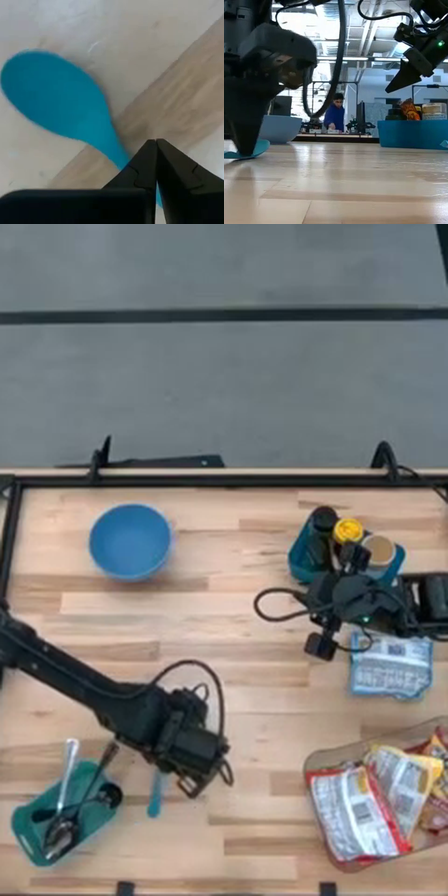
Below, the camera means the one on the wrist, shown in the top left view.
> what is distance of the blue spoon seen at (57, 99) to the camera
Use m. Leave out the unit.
0.103
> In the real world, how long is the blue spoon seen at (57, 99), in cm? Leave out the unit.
6.2
